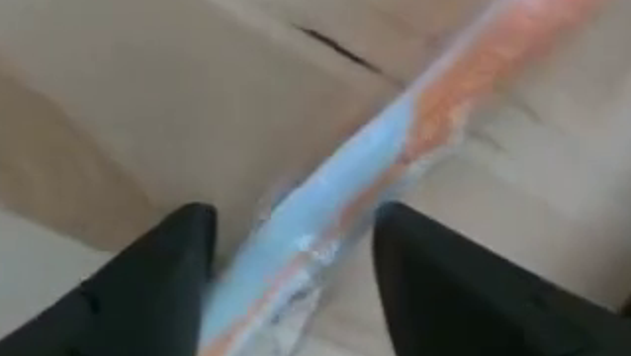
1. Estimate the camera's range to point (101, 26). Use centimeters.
The camera is 7.4 centimeters from point (101, 26).
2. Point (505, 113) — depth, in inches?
Maybe 3.8 inches.
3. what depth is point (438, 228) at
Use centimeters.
The depth is 9.6 centimeters.
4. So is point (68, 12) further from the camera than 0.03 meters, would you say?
Yes
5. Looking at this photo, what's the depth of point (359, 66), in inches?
The depth is 3.4 inches.
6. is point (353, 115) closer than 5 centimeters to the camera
No
